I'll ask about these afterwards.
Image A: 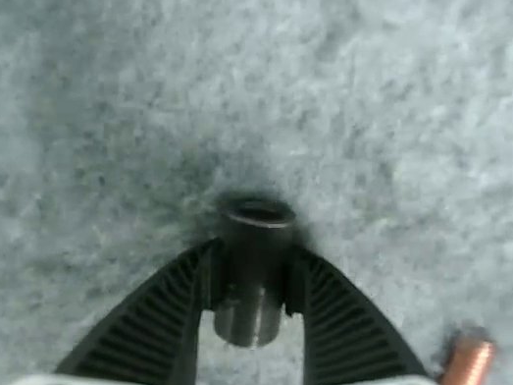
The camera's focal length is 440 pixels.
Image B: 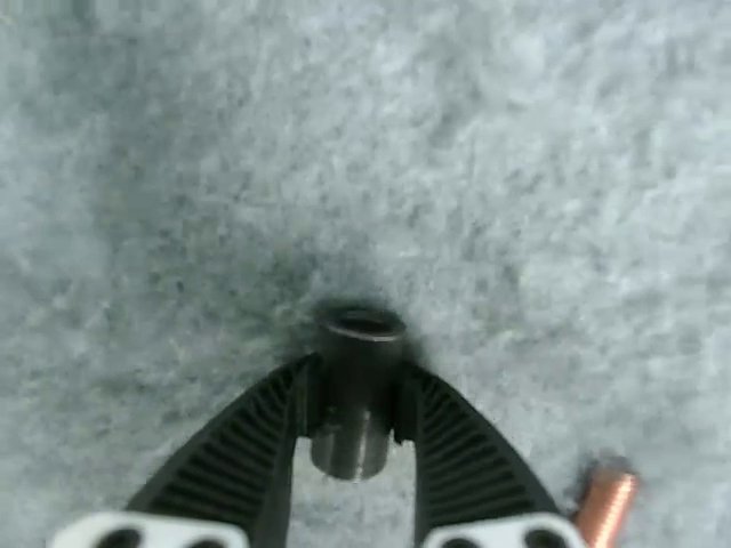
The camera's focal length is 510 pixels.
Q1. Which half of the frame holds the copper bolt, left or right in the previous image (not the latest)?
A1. Right.

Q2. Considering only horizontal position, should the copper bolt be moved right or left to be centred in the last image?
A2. Left.

